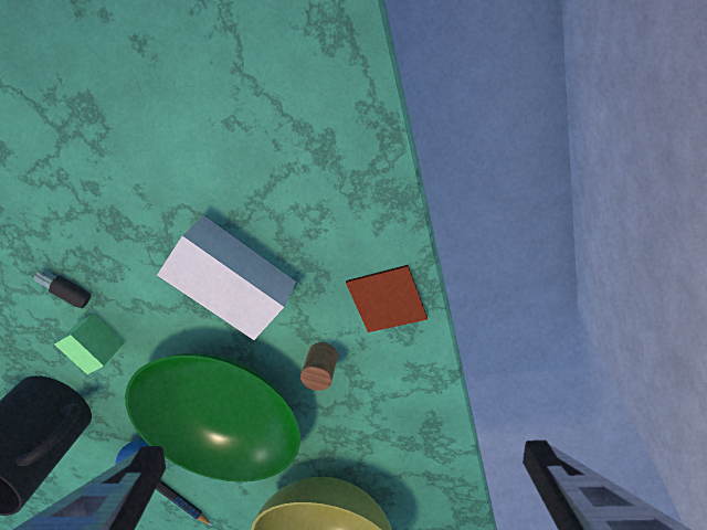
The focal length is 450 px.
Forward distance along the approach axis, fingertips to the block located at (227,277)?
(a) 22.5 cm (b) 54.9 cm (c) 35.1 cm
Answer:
(a) 22.5 cm
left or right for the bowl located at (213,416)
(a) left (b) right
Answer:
(a) left
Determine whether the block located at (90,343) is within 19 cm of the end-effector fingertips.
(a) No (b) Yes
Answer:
(a) No
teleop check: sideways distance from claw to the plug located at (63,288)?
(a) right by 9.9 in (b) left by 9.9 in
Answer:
(b) left by 9.9 in
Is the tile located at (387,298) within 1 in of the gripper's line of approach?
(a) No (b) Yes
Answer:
(a) No
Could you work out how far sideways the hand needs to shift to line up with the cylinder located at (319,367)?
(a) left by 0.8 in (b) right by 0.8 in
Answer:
(a) left by 0.8 in
